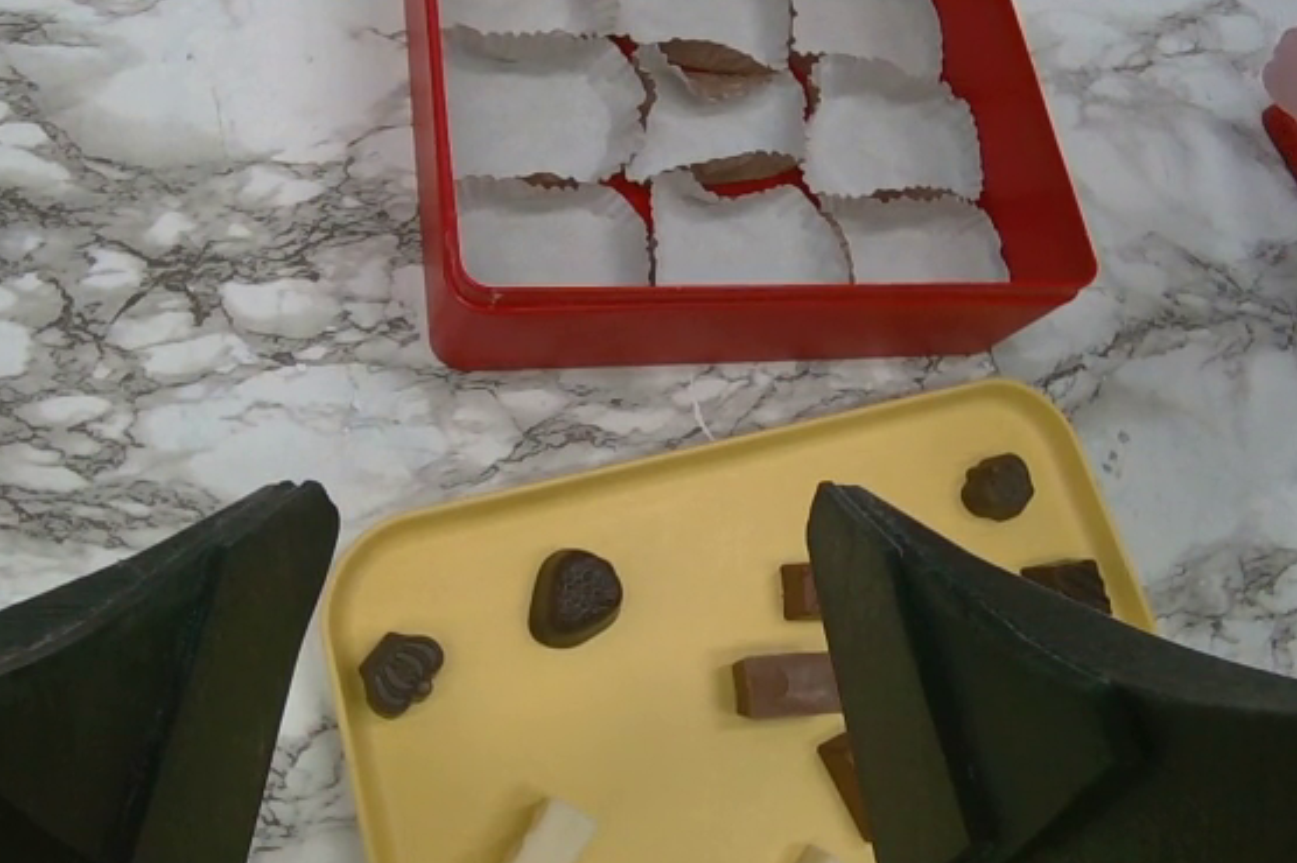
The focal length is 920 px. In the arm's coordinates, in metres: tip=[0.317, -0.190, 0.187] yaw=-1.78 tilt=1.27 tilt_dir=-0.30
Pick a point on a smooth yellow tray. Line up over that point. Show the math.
Smooth yellow tray: pixel (703, 798)
Going straight down, the gripper lands at: (445, 634)
Offset right in the image ≈ 0.090 m
Offset up in the image ≈ -0.052 m
Image right, in the arm's axes = (cos(yaw), sin(yaw)) = (cos(-1.78), sin(-1.78)) = (-0.208, -0.978)
Image up, in the arm's axes = (-sin(yaw), cos(yaw)) = (0.978, -0.208)
Move = offset right × image right + offset up × image up = 0.090 × (-0.208, -0.978) + (-0.052) × (0.978, -0.208) = (-0.070, -0.077) m
New position = tip + move = (0.317, -0.190) + (-0.070, -0.077) = (0.247, -0.267) m
Length of the move = √((-0.070)² + (-0.077)²) = 0.104 m
Lined up already (within 0.02 m)? 0.104 ≥ 0.02, so no
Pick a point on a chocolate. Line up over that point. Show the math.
Chocolate: pixel (579, 591)
Going straight down, the gripper lands at: (445, 634)
Offset right in the image ≈ 0.041 m
Offset up in the image ≈ 0.013 m
Image right, in the arm's axes = (cos(yaw), sin(yaw)) = (cos(-1.78), sin(-1.78)) = (-0.208, -0.978)
Image up, in the arm's axes = (-sin(yaw), cos(yaw)) = (0.978, -0.208)
Move = offset right × image right + offset up × image up = 0.041 × (-0.208, -0.978) + 0.013 × (0.978, -0.208) = (0.004, -0.043) m
New position = tip + move = (0.317, -0.190) + (0.004, -0.043) = (0.321, -0.233) m
Length of the move = √(0.004² + (-0.043)²) = 0.043 m
Lined up already (within 0.02 m)? 0.043 ≥ 0.02, so no
